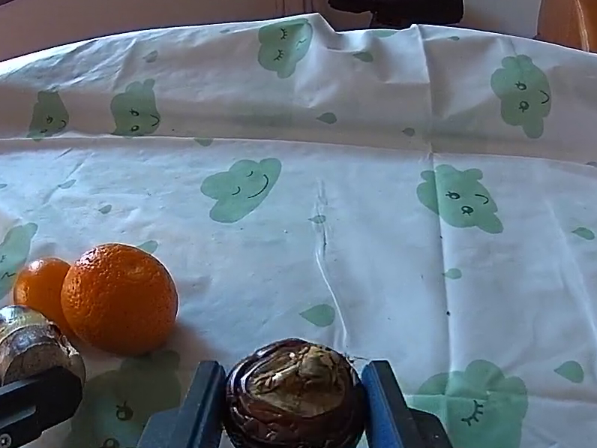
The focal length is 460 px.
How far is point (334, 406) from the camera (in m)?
0.104
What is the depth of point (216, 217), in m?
0.244
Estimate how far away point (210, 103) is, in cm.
31.5
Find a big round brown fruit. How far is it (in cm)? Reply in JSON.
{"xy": [294, 413], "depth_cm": 10.2}
